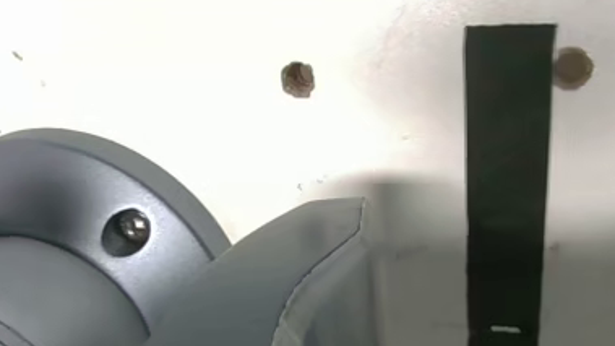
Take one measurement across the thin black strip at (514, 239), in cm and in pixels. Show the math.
Real size ≈ 1.9 cm
Endpoints: (468, 238), (543, 241)
Size in the image = sqrt((543 - 468)^2 + (241 - 238)^2) = 75 px
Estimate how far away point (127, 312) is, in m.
0.169
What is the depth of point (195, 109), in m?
0.165
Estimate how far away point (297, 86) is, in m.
0.156
